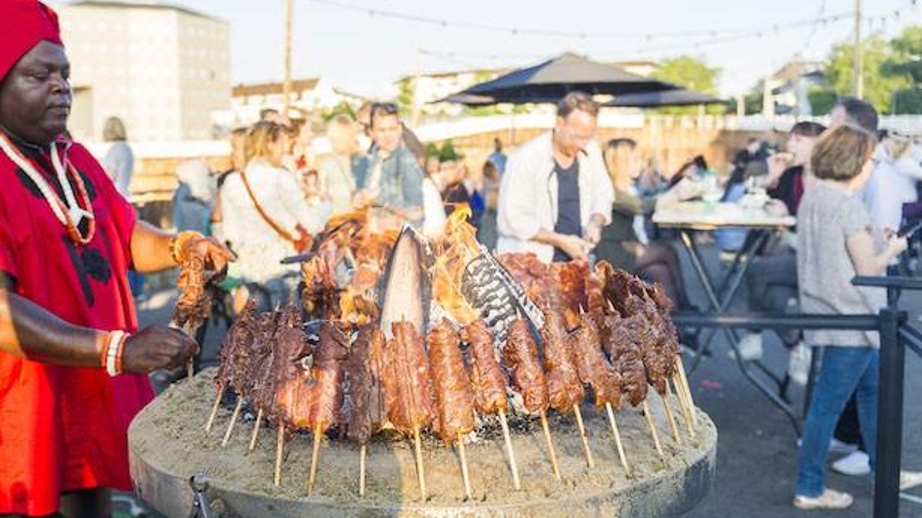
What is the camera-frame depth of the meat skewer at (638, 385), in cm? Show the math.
Edge pixels: (613, 315), (660, 455)
Real size parallel to the image plane ≈ 38.7 cm
Size in the image = √((660 - 613)² + (455 - 315)²) = 148 px
Focal length ≈ 970 px
Distance from the camera = focal length × real size / size in the image = 970 × 38.7 / 148 = 253.6 cm
